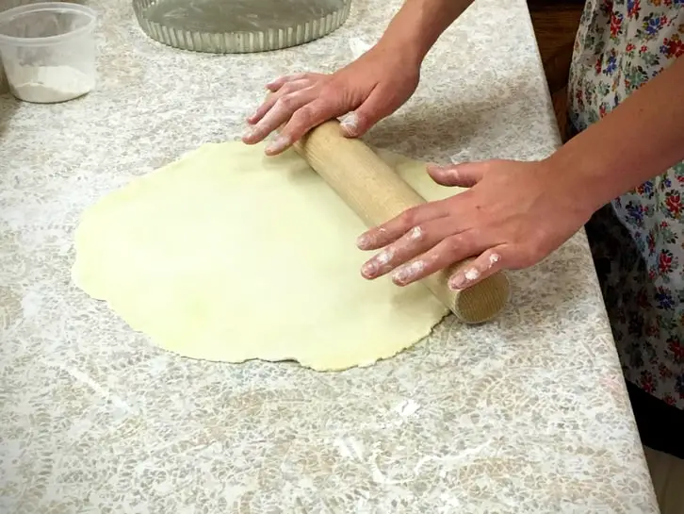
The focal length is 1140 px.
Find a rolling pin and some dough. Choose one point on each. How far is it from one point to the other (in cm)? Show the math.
Rolling pin: at (389, 203), depth ≈ 87.5 cm
Dough: at (248, 261), depth ≈ 88.9 cm
Difference across the image ≈ 11.9 cm
Depth difference = 88.9 - 87.5 = 1.4 cm
Total distance = sqrt(difference across the image^2 + depth difference^2) = sqrt(11.9^2 + 1.4^2) = 12.0 cm
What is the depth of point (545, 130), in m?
1.045
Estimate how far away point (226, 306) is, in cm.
85.2
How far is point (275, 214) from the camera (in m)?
0.943
